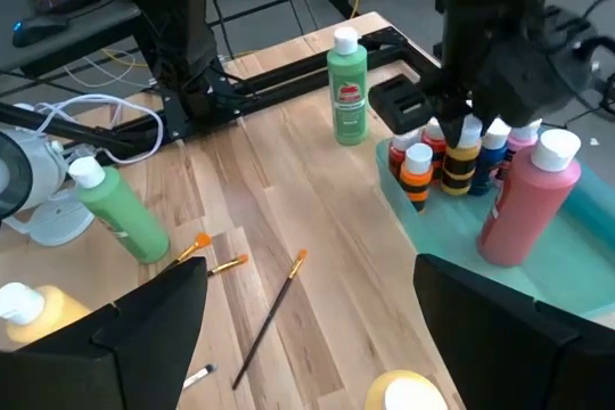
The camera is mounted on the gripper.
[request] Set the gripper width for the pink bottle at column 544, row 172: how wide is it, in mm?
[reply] approximately 50 mm
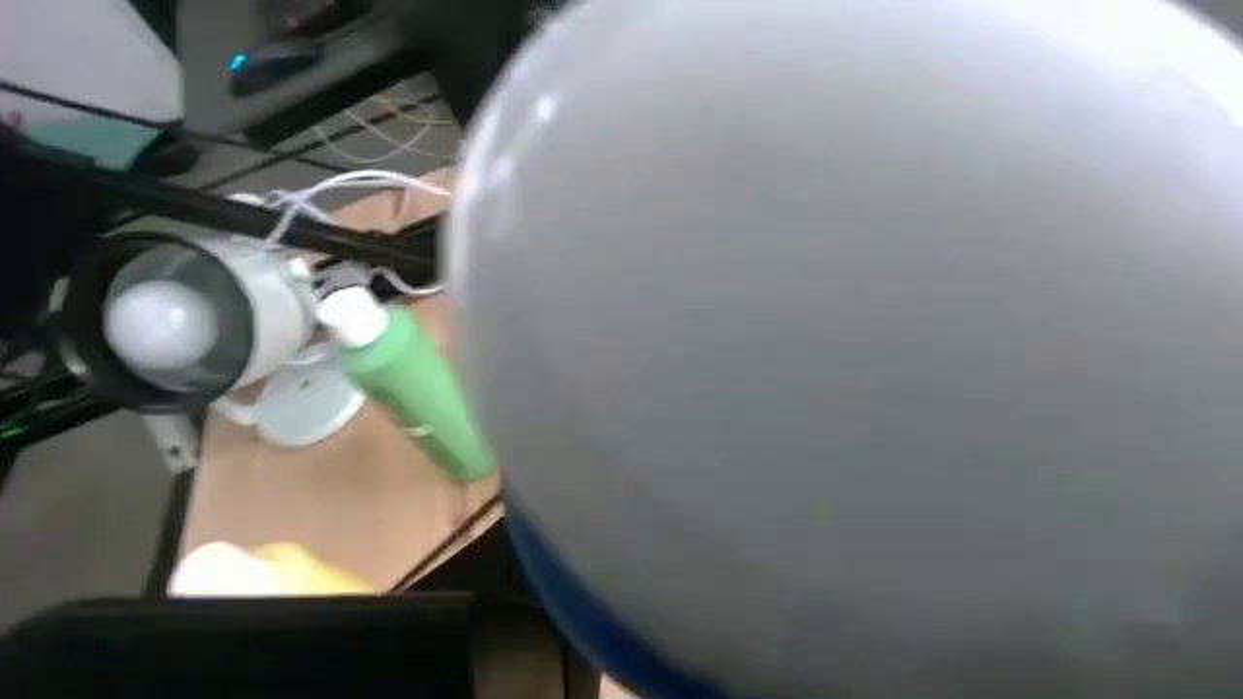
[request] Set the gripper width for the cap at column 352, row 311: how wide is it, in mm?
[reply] approximately 33 mm
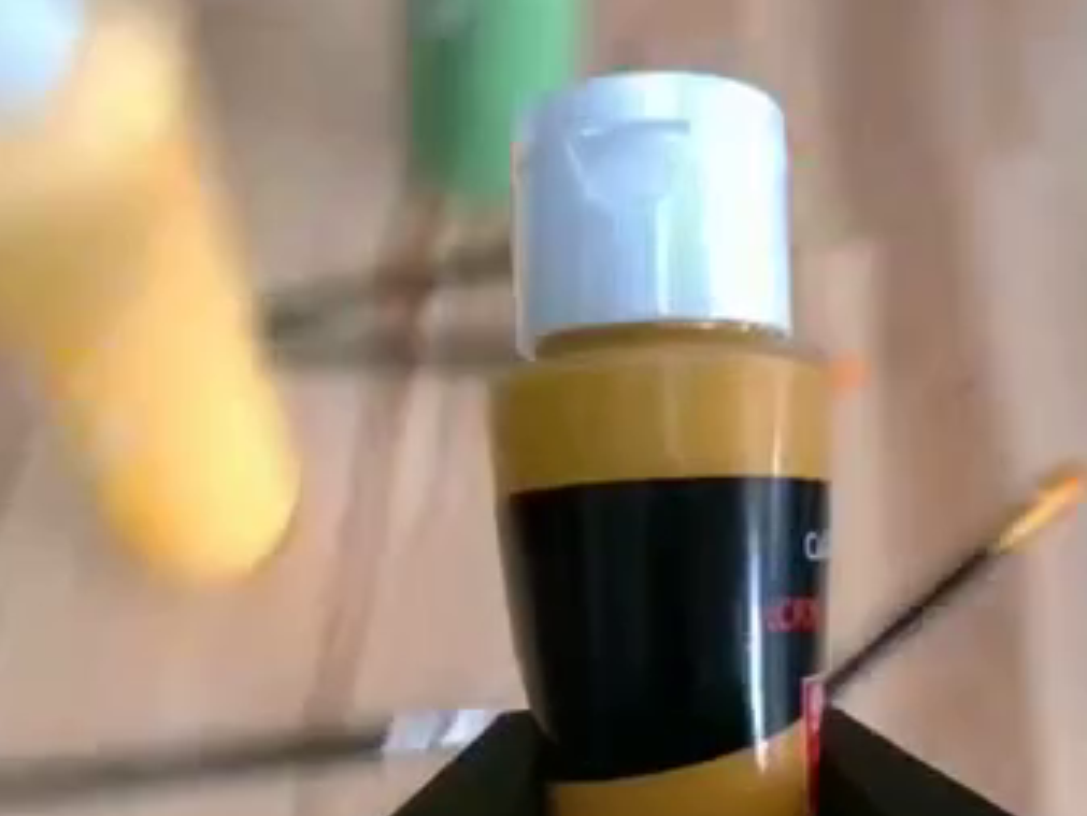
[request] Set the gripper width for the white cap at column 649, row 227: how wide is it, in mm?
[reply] approximately 25 mm
